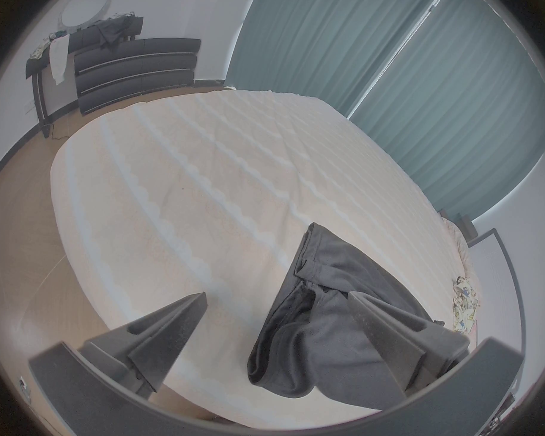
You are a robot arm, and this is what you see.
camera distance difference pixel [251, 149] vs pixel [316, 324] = 13.4 centimetres
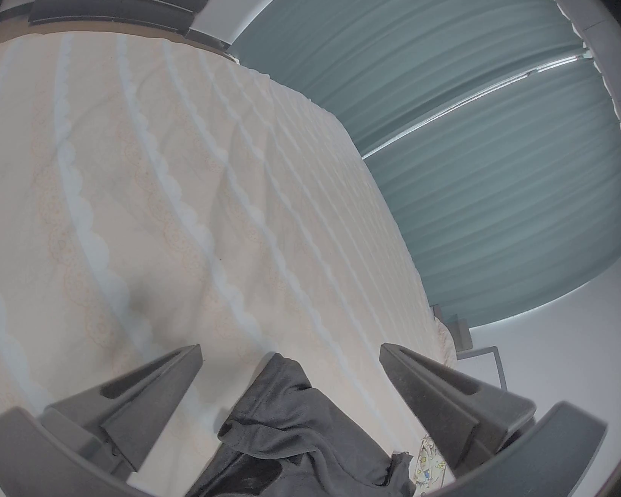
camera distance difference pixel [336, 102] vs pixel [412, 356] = 115.9 centimetres
